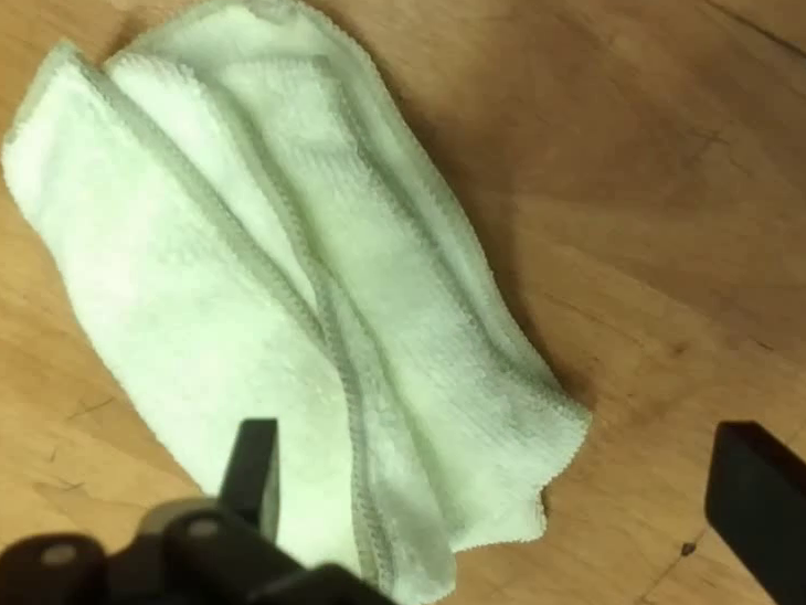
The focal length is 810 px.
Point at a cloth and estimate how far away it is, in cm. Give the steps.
Location: (235, 198)
Endpoints: (133, 43), (454, 564)
Span in pixels = sqrt((454 - 133)^2 + (564 - 43)^2) = 612 px
Real span ≈ 18.1 cm
Depth = focal length * real span / span in pixels = 810 * 18.1 / 612 = 24.0 cm
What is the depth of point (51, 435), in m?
0.320
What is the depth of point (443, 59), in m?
0.239
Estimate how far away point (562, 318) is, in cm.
26.6
